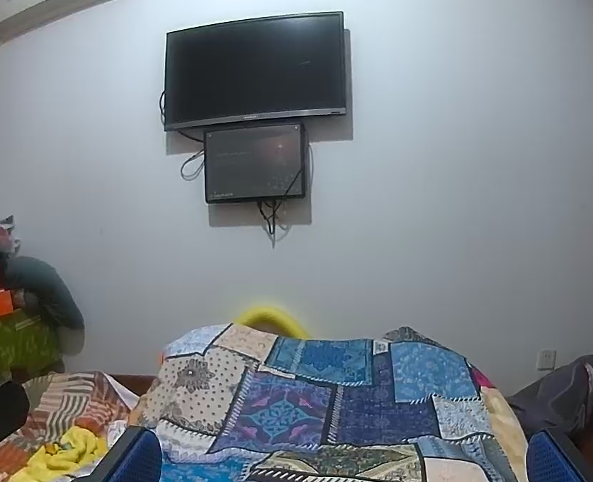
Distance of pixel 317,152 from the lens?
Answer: 5.5 ft
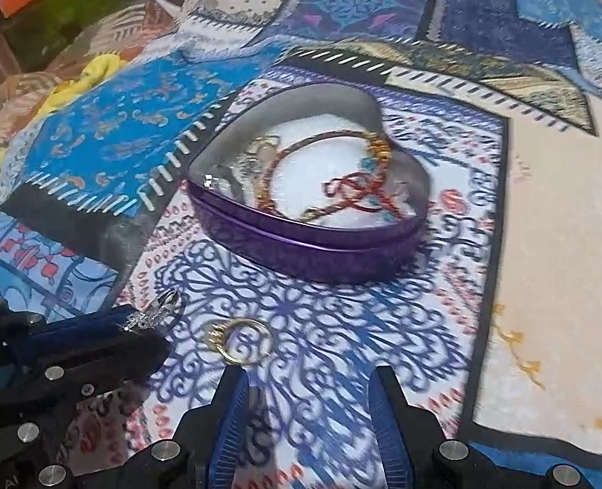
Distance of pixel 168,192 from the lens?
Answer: 0.7 ft
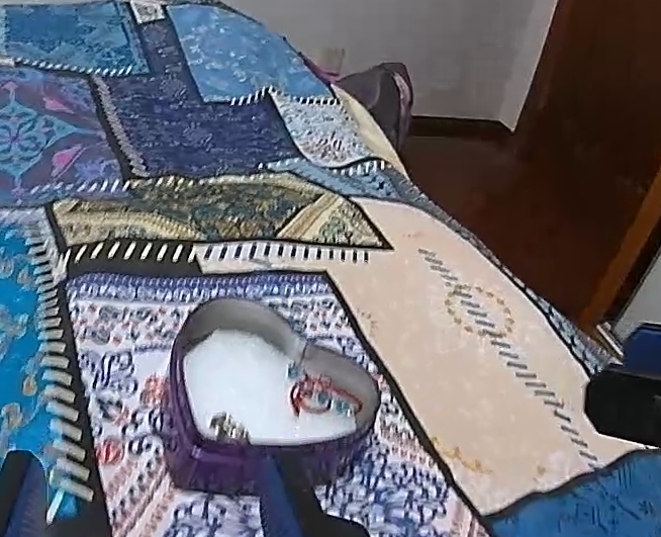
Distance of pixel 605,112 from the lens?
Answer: 6.1 ft
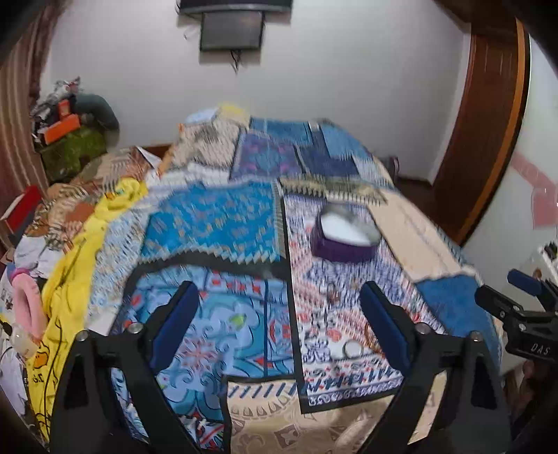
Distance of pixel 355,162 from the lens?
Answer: 2.3 ft
